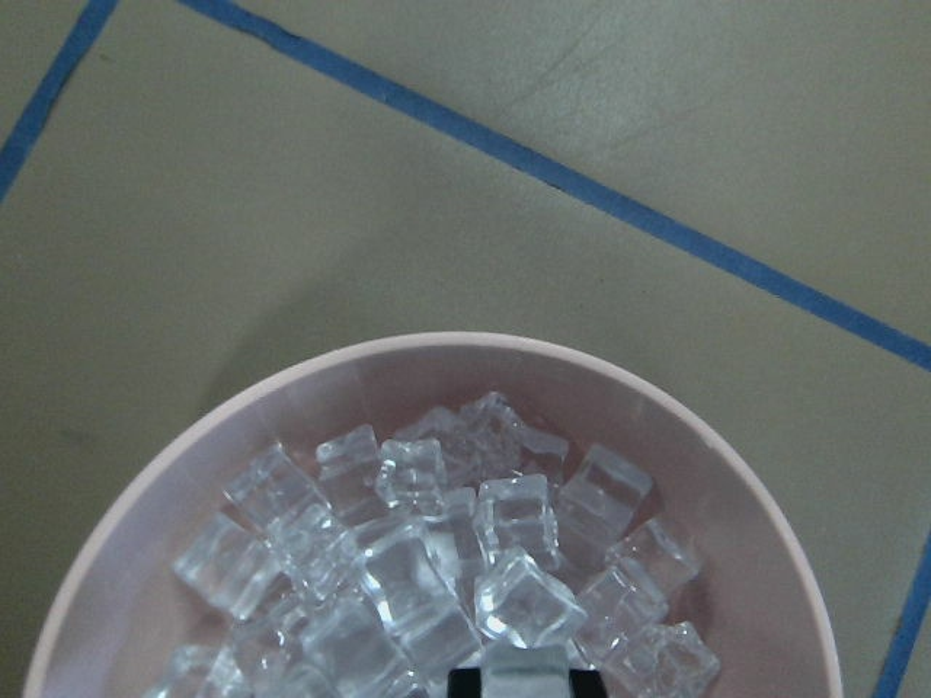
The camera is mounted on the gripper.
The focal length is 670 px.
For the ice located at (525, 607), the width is 32 mm.
